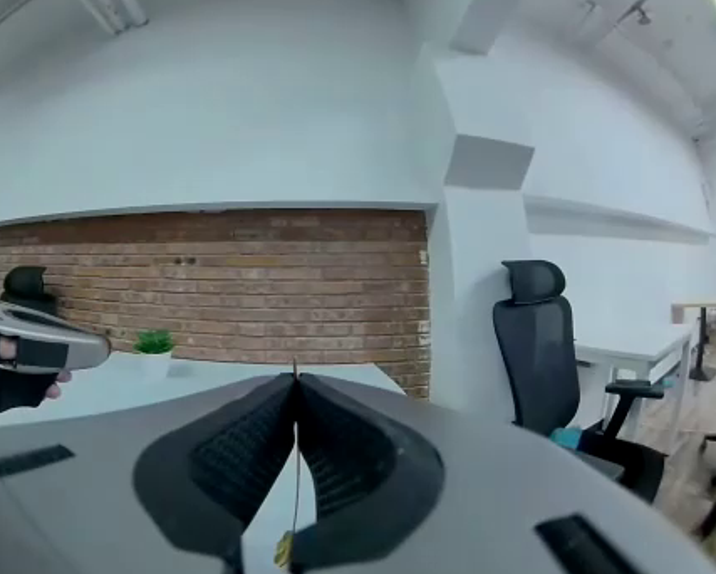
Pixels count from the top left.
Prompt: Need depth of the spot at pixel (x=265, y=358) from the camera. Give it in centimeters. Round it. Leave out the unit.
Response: 100

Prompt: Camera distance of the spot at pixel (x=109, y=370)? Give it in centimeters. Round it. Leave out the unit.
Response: 64

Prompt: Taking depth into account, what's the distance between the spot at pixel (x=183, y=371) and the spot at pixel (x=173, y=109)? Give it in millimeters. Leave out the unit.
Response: 1157

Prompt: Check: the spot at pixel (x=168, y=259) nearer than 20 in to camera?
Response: no

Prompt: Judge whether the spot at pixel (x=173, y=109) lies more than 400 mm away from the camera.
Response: yes

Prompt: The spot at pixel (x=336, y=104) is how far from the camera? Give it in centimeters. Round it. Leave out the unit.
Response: 94

